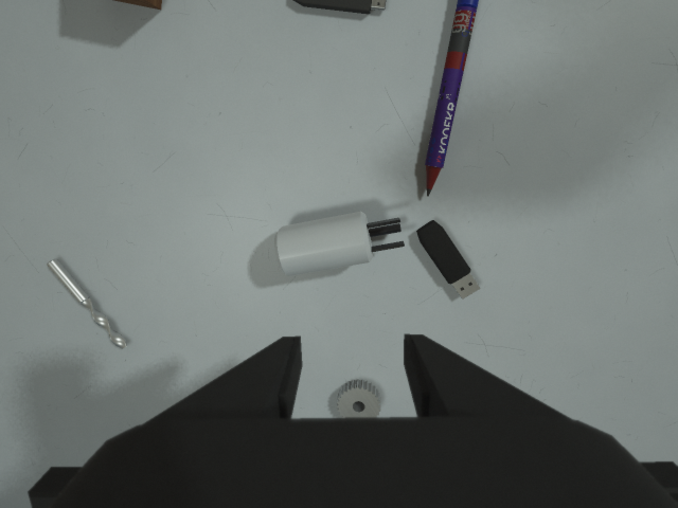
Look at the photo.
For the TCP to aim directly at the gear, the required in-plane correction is 0.3 inches to the right and 3.6 inches down.
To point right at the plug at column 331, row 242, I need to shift 0.4 inches to the left and 0.4 inches up.
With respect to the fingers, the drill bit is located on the left.
